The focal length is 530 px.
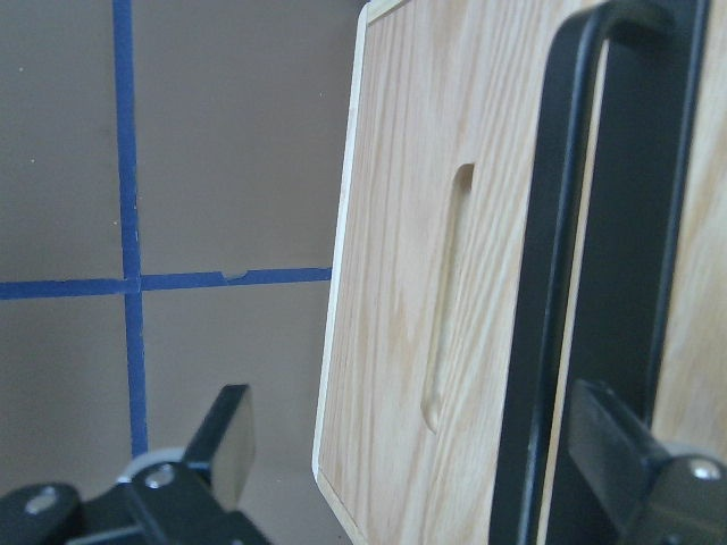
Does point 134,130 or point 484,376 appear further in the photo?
point 134,130

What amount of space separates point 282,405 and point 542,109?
302mm

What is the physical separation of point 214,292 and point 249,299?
2.4 cm

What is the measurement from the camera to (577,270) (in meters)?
0.155

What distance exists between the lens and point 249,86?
0.335m

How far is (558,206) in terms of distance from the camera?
13.3 cm

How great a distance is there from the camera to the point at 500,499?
150mm

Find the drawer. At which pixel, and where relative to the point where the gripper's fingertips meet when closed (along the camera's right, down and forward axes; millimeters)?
(393,285), offset (0, -30, 132)

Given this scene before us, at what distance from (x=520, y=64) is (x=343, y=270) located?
0.191 meters

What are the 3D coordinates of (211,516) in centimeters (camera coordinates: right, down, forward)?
(-2.5, 3.8, 8.3)

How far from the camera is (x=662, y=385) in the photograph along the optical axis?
0.461 ft

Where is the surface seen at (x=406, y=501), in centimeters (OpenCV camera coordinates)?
(1.7, 11.6, 26.8)

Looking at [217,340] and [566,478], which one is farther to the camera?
[217,340]

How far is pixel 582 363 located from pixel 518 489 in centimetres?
4.0

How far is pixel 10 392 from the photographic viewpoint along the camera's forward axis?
311 mm

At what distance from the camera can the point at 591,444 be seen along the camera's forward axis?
5.15 inches

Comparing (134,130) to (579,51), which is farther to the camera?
(134,130)

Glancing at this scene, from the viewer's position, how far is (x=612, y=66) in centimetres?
14.9
